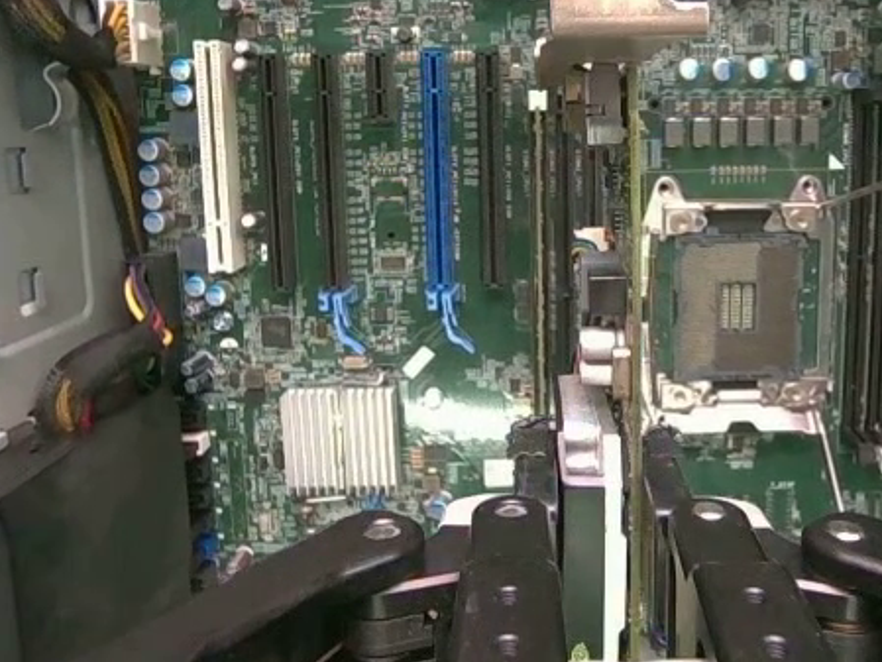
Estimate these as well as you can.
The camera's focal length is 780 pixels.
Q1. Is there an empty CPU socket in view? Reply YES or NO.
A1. YES

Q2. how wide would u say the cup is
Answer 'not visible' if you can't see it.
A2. not visible

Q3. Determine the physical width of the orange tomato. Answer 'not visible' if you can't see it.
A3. not visible

